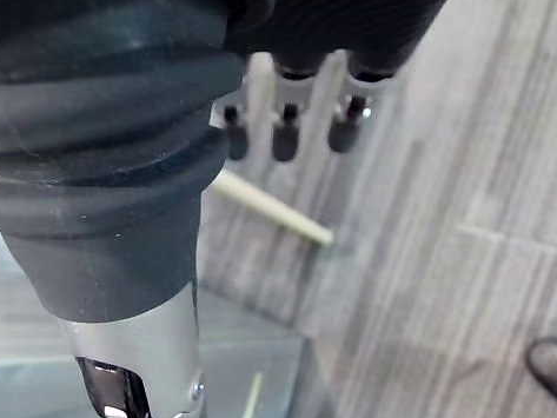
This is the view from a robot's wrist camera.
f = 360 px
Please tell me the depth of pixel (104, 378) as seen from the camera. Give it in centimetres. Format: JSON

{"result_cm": 7.4}

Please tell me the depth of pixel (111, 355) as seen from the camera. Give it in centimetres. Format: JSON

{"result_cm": 7.2}

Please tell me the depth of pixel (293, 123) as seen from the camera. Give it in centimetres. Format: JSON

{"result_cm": 17.2}

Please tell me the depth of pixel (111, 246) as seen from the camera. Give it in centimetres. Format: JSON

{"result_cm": 6.0}

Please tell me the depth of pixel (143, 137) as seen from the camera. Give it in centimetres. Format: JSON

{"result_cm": 5.3}

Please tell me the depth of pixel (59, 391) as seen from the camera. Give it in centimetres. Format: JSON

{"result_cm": 31.1}

